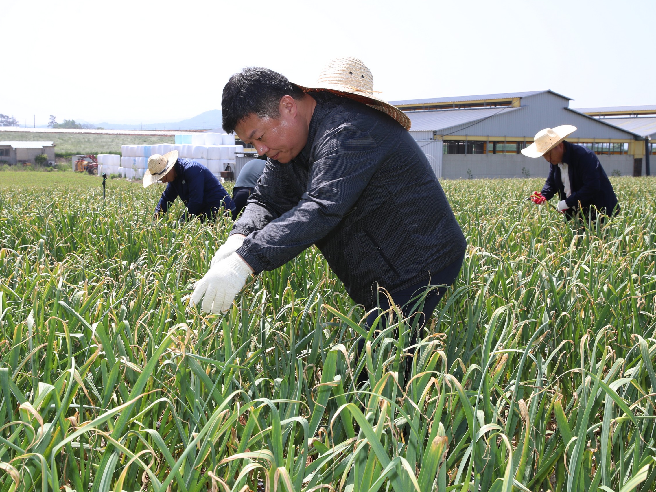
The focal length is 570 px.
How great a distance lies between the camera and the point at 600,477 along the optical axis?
1216 millimetres

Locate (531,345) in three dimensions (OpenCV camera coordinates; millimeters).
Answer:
(634, 309, 1808)

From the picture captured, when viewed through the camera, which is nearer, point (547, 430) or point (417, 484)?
point (417, 484)

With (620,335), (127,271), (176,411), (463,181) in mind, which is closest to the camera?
(176,411)

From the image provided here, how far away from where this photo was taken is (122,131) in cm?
7283

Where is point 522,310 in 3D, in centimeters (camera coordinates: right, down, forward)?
(83, 28, 248)

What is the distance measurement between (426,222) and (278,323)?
70 centimetres

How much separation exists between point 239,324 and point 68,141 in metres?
64.6

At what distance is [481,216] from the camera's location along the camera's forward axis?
5583 millimetres

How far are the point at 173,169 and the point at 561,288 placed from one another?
4032mm

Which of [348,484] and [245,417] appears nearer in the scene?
[348,484]

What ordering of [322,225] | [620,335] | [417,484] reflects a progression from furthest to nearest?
1. [620,335]
2. [322,225]
3. [417,484]

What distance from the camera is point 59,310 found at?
1.96 meters

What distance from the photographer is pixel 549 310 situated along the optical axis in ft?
7.48

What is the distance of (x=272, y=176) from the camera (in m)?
2.51

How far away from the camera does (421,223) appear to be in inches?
85.6

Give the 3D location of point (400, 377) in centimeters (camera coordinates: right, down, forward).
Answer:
(24, 43, 189)

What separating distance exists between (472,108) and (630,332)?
39600 mm

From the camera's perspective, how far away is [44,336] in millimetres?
1820

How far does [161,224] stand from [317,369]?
2.82 metres

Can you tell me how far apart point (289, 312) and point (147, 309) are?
573mm

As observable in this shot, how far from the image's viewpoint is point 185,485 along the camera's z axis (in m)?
1.15

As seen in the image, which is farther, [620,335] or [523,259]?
[523,259]
